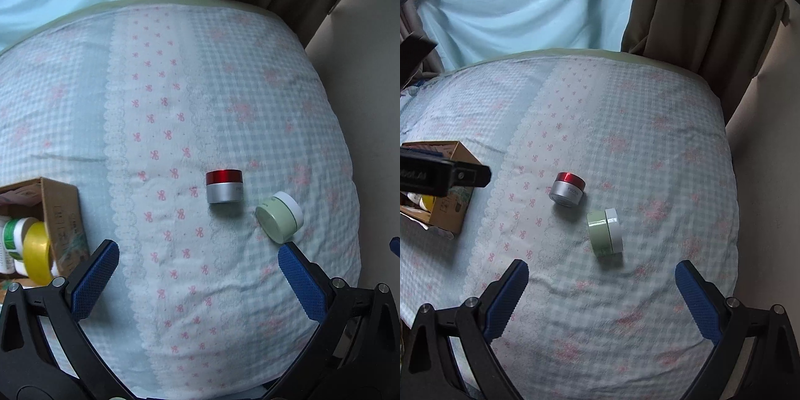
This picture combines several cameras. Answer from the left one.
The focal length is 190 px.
Question: Please identify which of the pale green jar at pixel 279,220 and the cardboard box at pixel 60,215 is nearest the camera.
Answer: cardboard box

Question: Check whether the distance from the camera to the red-lidded silver jar at pixel 224,190 is below 4.3in.
Answer: no

Question: whats closer to the camera the point at 139,291 or the point at 304,113
Answer: point at 139,291

Question: Straight-line distance, the cardboard box at pixel 60,215 to the checked bedspread at pixel 168,92, in inches?
Answer: 9.9

